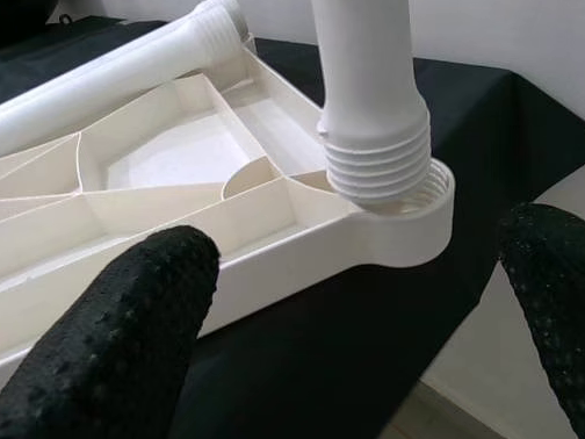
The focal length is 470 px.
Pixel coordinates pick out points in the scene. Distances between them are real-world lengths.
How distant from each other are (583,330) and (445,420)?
0.906 m

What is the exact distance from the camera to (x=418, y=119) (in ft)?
0.632

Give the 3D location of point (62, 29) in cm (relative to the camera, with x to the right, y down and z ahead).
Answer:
(-40.5, -33.4, 84.1)

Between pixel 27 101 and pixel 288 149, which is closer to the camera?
pixel 288 149

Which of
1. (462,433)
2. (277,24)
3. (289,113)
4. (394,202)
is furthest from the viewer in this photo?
(462,433)

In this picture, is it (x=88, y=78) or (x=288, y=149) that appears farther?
(x=88, y=78)

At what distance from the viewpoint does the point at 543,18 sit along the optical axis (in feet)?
1.129

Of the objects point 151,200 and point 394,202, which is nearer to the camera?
point 394,202

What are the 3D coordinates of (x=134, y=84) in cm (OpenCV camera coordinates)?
(-13.8, -11.8, 41.6)

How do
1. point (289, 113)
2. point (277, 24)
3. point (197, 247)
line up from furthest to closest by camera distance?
point (277, 24) > point (289, 113) > point (197, 247)

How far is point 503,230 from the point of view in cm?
9.6

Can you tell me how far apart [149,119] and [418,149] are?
0.945ft

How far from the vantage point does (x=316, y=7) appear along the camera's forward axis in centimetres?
17.0

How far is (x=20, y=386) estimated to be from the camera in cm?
6.2

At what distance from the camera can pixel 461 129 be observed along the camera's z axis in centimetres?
33.0

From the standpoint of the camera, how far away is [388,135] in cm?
18.9

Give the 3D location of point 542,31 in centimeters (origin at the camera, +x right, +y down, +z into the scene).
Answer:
(19.7, -14.8, 35.1)

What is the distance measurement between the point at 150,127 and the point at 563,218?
377mm

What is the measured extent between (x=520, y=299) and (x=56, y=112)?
1.353 feet

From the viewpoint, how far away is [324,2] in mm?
165

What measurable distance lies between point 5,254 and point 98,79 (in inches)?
7.18

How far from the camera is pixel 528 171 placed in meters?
0.384

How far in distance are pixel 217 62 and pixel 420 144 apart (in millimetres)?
289
